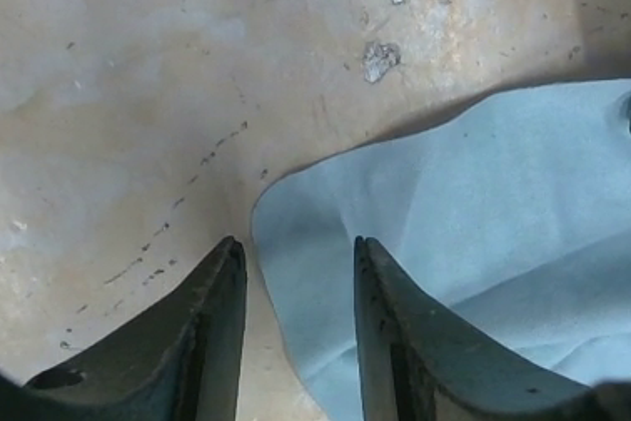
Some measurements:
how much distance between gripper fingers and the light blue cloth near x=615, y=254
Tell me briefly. approx 0.085 meters
